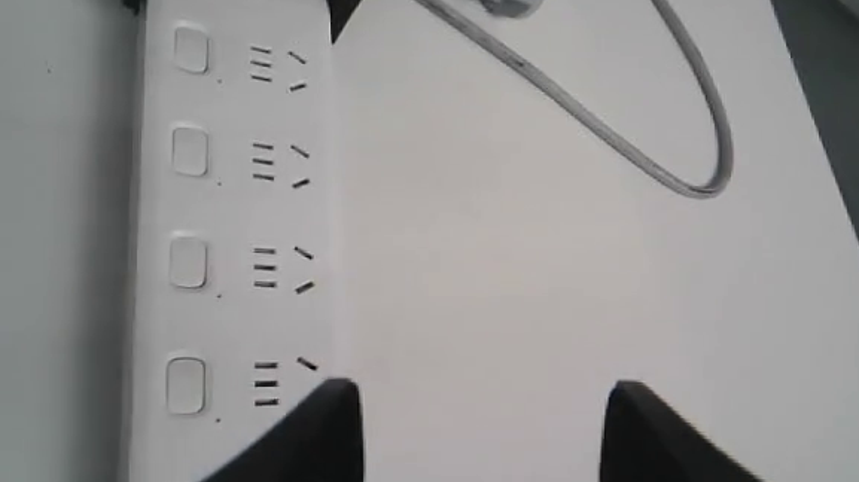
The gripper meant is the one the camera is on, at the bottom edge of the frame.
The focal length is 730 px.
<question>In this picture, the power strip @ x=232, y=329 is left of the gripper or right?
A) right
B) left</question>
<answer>B)</answer>
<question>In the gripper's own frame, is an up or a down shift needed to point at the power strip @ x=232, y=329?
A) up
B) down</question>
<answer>B)</answer>
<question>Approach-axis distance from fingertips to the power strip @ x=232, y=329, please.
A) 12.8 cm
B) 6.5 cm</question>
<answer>A)</answer>
